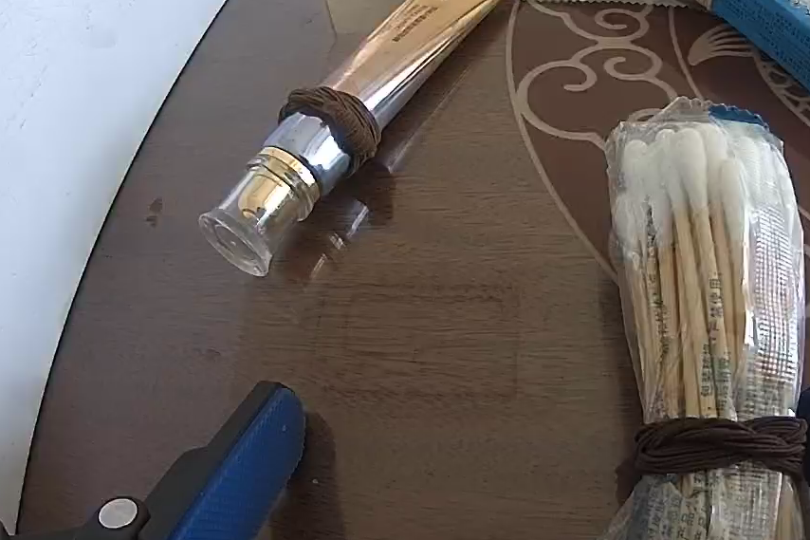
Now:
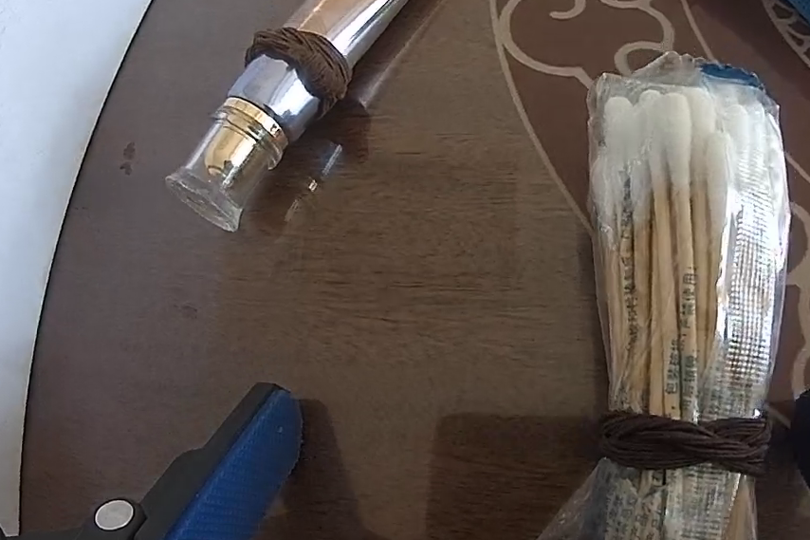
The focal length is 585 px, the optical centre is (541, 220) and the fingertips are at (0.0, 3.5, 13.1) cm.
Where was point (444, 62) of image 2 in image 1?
[466, 130]
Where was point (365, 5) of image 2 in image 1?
[392, 74]
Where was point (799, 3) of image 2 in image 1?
[792, 67]
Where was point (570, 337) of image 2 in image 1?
[597, 374]
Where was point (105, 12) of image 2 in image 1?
[137, 75]
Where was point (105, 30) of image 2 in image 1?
[136, 94]
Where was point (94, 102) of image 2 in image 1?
[122, 159]
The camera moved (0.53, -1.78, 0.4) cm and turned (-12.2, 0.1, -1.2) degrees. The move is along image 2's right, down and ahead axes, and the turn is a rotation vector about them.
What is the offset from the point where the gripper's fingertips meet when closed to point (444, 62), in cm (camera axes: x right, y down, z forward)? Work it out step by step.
Same point in image 1: (466, 130)
Lens distortion: small
Without the rotation = (466, 130) rotated by (12.2, -0.1, 1.2) degrees = (464, -6)
Shift in y = -6 - 62 = -68 px
Pixels from centre = -6 - 220 = -226 px
Depth = (focal length · move down - pixels from centre · move ahead) / shift = (585 · (-1.78) - (-226) · 0.4) / (-68) = (-1041.3 - (-90.4)) / (-68) = -950.9 / (-68) = 14.0 cm
Right of the camera = (x - centre x) · depth / focal length = (444 - 541) · 14.0 / 585 = -2.3 cm
Down from the camera = (y - centre y) · depth / focal length = (62 - 220) · 14.0 / 585 = -3.8 cm
From the fingertips = (right, down, depth) - fingertips = (-2.3, -3.8, 14.0) - (0.0, 3.5, 13.1) = (-2.3, -7.3, 0.9) cm
If I closed now, would that point be between the fingertips? no
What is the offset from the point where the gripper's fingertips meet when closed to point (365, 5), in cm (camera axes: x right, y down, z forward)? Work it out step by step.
Same point in image 1: (392, 74)
Lens distortion: too large to triangulate
Estimated depth ≈ 13.8 cm
Right of the camera ≈ -4.5 cm
Down from the camera ≈ -5.5 cm
From the fingertips = (right, down, depth) - fingertips = (-4.5, -5.5, 13.8) - (0.0, 3.5, 13.1) = (-4.5, -9.0, 0.7) cm
If I closed now, would that point be between the fingertips? no
